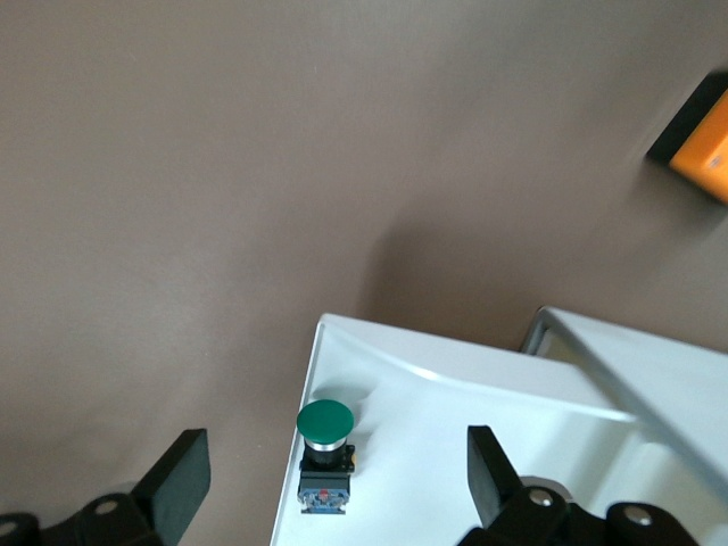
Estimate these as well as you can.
Along the gripper's pointing direction, the green button located at 324,421 lies ahead of the fingertips by 10.9 cm.
The left/right gap between the gripper fingers and the green button located at 324,421 measures 1.5 cm to the left.
